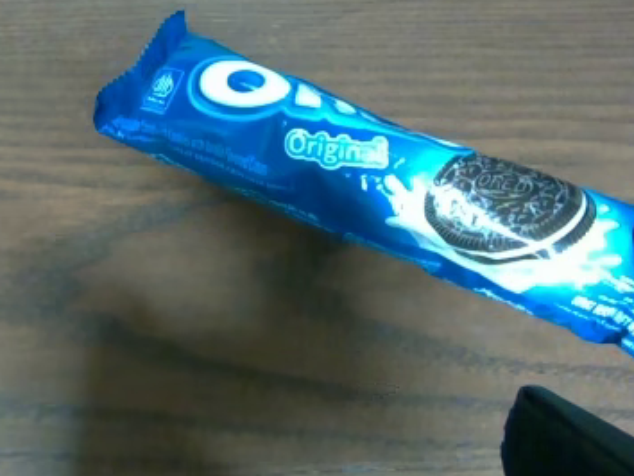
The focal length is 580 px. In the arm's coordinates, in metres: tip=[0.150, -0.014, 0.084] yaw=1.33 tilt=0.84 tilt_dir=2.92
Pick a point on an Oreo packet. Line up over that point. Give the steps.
Oreo packet: pixel (523, 237)
Going straight down, the gripper lands at: (232, 433)
Gap right in the picture ~ 0.084 m
Gap up in the picture ~ 0.053 m
Picture right, in the arm's axes = (cos(yaw), sin(yaw)) = (cos(1.33), sin(1.33)) = (0.238, 0.971)
Picture up, in the arm's axes = (-sin(yaw), cos(yaw)) = (-0.971, 0.238)
Move = gap right * picture right + gap up * picture up = 0.084 * (0.238, 0.971) + 0.053 * (-0.971, 0.238) = (-0.031, 0.094) m
Target = tip + move = (0.150, -0.014) + (-0.031, 0.094) = (0.119, 0.080) m
Length of the move = sqrt((-0.031)**2 + 0.094**2) = 0.099 m
Lined up before the move (within 0.02 m)? 0.099 >= 0.02, so no
